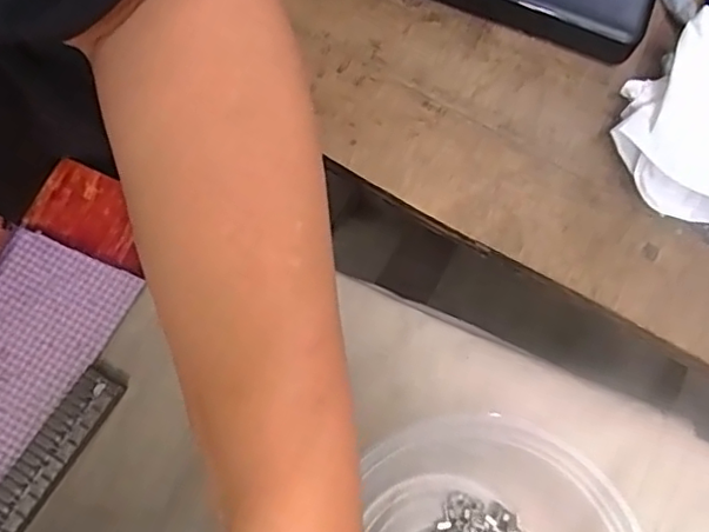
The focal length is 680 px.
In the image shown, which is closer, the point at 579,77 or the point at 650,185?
the point at 650,185

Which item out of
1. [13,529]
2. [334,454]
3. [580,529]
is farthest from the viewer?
[580,529]

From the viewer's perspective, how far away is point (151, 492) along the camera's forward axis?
0.982 feet

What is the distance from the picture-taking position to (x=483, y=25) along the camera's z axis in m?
0.340

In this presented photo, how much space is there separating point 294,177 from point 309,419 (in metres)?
0.071

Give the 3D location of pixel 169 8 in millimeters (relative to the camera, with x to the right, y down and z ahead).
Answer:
(-57, -80, 205)

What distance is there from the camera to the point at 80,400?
0.302m

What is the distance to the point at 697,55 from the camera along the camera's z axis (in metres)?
0.295

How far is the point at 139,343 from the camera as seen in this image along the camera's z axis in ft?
1.044

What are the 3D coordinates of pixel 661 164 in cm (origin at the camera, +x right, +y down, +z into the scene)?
(13.3, -4.5, 28.8)

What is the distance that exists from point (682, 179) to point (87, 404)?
0.893 ft

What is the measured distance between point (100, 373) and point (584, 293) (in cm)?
21.8

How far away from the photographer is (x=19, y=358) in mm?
316

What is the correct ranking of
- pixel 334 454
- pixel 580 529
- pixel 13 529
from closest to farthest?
pixel 334 454 → pixel 13 529 → pixel 580 529

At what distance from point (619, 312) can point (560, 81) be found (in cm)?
11.9

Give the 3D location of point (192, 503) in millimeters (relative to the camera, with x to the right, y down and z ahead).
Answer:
(-68, 98, 299)

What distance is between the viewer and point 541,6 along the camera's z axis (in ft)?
1.049

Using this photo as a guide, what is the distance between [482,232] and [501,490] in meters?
0.115

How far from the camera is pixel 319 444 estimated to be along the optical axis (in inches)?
7.04

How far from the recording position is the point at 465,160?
322mm

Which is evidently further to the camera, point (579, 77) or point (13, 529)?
point (579, 77)

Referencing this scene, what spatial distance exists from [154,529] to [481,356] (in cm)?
16.2

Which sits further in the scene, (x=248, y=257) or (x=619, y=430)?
(x=619, y=430)
